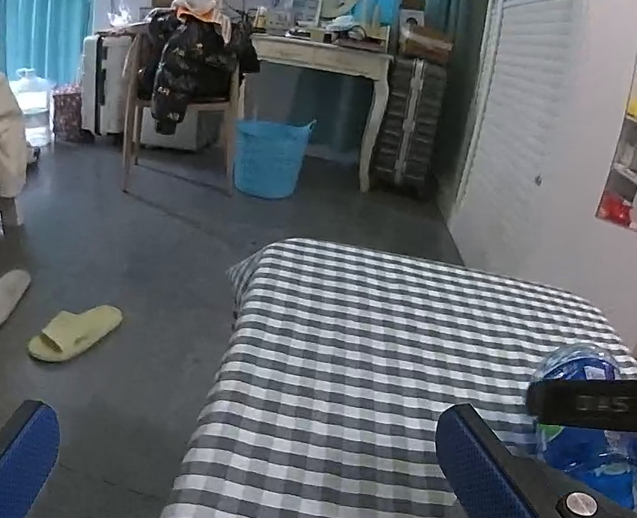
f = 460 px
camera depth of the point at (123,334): 1.03 m.
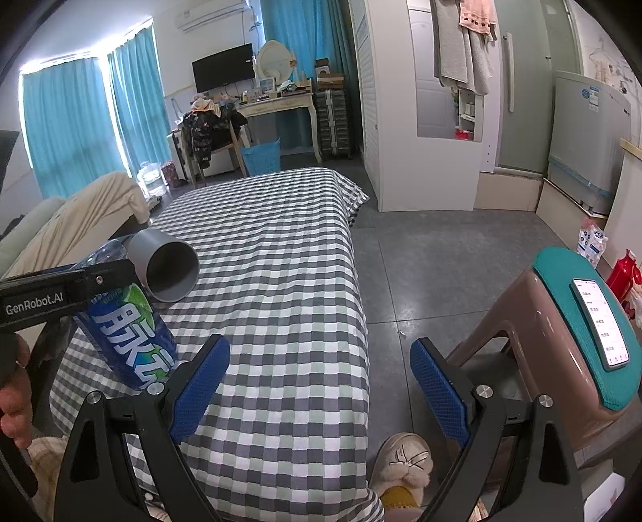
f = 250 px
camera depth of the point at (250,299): 0.24 m.
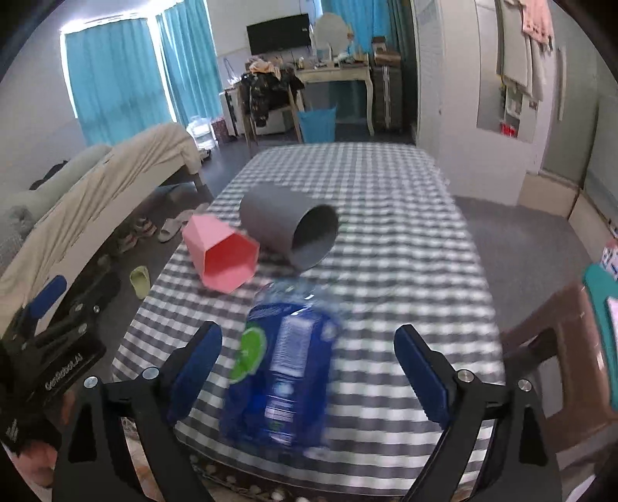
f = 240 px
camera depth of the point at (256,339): 0.14 m.
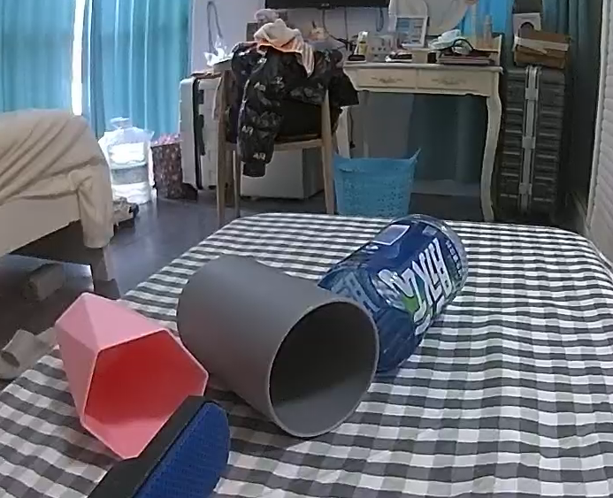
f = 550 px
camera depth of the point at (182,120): 2.91 m.
